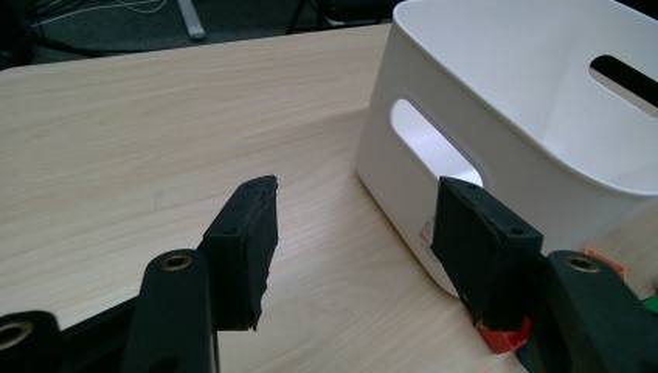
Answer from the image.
Q: How far back from the lens is the point at (x=384, y=41)?
A: ~50 centimeters
Q: What's the range from the camera to the point at (x=190, y=95)?
A: ~36 centimeters
Q: Compared with the point at (x=163, y=176), is the point at (x=14, y=263) closer to the camera?
A: Yes
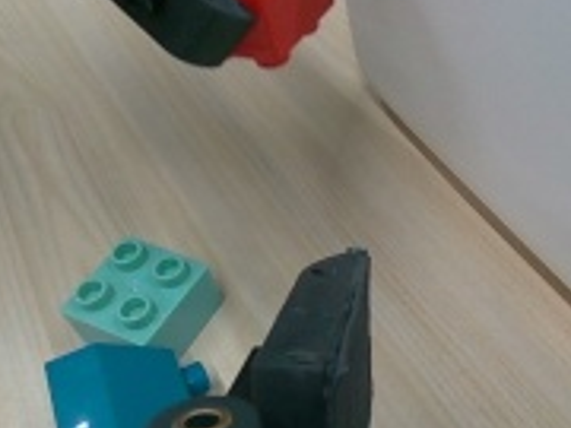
Q: How far back from the lens is the point at (x=528, y=397)?
A: ~19 centimeters
Q: What's the range from the camera to the point at (x=442, y=359)?
A: ~20 centimeters
Q: Compared with the point at (x=144, y=191), is the point at (x=439, y=283) closer to the camera?
A: Yes
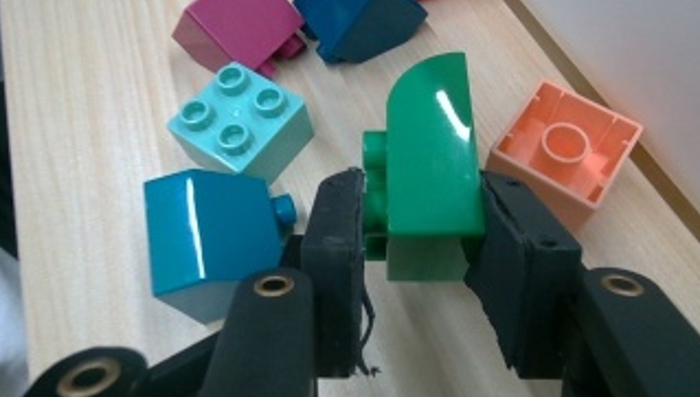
Q: How far back from the lens is the point at (x=540, y=27)?
A: ~18 centimeters
Q: What's the range from the camera to the point at (x=450, y=393)?
A: ~12 centimeters
Q: Compared with the point at (x=334, y=297), is the point at (x=73, y=297) closer to the camera?
A: No
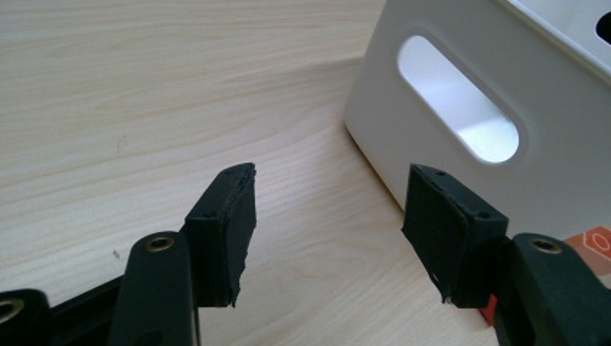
Q: How far back from the lens is the point at (x=543, y=221)?
A: ~15 centimeters
Q: What's the range from the camera to the point at (x=509, y=133)?
A: ~32 centimeters
Q: Compared with the point at (x=190, y=237), is the point at (x=101, y=103) closer to the camera?
A: No
